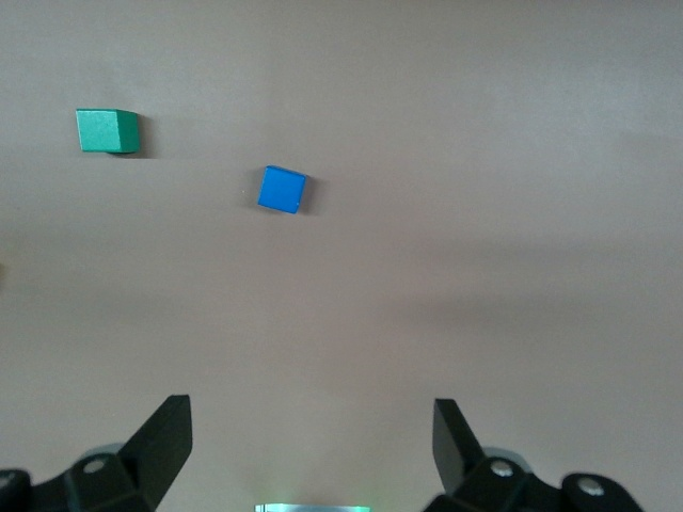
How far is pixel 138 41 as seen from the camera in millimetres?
508

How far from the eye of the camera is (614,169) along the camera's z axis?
1.837ft

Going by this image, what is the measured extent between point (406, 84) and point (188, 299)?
1.360 ft

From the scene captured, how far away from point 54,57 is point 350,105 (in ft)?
1.22

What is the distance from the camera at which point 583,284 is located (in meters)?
0.59

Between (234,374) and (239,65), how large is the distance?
0.43 m

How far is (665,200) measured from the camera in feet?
1.87

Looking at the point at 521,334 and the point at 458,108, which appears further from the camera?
the point at 521,334

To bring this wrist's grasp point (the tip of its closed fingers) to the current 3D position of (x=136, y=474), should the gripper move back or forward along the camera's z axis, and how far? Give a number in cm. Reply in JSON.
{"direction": "back", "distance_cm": 5.1}

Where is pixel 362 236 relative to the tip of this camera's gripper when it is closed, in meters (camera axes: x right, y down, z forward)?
(0.036, -0.089, 0.407)

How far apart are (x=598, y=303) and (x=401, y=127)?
1.268 ft

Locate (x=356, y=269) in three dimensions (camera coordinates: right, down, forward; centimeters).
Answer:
(1.8, 1.6, 58.1)

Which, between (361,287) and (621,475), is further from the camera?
(621,475)

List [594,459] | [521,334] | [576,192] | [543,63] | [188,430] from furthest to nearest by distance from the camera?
[594,459], [521,334], [576,192], [543,63], [188,430]

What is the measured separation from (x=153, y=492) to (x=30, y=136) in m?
0.58

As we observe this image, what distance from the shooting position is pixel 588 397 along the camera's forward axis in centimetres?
63.6

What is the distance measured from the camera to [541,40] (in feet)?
1.71

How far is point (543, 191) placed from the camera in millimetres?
565

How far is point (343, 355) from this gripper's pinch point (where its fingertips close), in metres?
0.45

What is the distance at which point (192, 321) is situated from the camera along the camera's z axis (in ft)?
1.94

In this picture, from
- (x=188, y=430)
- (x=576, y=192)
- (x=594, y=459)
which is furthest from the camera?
(x=594, y=459)

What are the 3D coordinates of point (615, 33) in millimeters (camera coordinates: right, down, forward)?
(346, -286, 522)

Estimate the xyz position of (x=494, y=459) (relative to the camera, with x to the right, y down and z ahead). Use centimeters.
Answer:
(4.0, 5.4, 10.9)

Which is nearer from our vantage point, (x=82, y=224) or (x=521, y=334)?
(x=82, y=224)

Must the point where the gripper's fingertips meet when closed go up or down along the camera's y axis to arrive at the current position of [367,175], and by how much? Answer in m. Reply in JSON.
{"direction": "up", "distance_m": 0.170}

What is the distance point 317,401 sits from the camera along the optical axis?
625 mm

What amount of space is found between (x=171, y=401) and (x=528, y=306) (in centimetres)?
56.2
